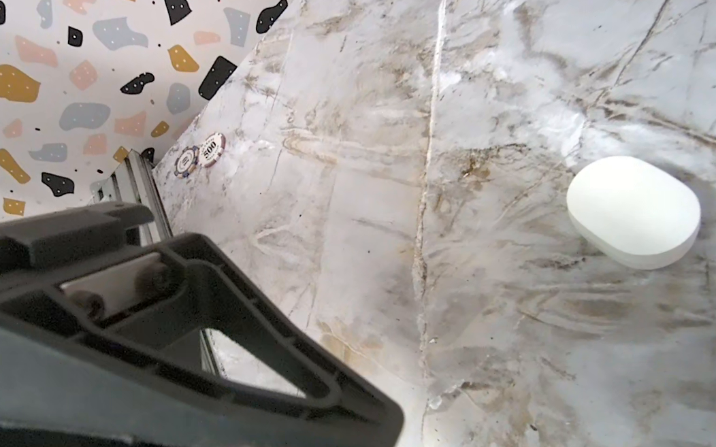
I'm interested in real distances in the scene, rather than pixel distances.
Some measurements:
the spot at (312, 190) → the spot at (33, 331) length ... 33cm.
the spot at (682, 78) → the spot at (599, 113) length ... 4cm.
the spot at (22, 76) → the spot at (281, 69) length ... 30cm.
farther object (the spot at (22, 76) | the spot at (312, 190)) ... The spot at (22, 76).
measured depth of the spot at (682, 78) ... 29cm.
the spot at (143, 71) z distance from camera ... 57cm.
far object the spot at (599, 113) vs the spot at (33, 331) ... The spot at (599, 113).
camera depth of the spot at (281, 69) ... 50cm.
